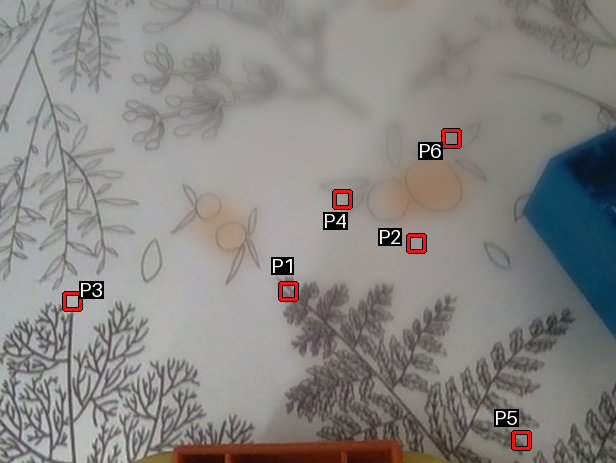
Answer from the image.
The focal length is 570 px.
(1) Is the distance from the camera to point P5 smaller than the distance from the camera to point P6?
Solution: yep
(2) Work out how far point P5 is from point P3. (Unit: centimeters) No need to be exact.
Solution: 9 cm
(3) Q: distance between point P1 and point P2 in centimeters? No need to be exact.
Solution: 3 cm
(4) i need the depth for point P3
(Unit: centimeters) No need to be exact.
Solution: 12 cm
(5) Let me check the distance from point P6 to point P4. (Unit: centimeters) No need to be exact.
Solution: 3 cm
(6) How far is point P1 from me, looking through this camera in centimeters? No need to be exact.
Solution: 11 cm
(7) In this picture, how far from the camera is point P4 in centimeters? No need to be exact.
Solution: 12 cm
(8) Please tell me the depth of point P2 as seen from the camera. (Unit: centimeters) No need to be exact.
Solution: 12 cm
